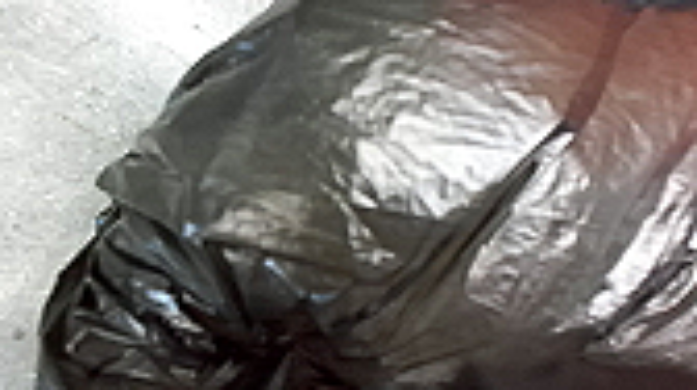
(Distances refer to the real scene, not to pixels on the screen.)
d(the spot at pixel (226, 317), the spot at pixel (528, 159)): 12 cm
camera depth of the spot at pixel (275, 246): 12 cm
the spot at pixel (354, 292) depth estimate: 13 cm
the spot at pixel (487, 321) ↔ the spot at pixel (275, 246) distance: 8 cm
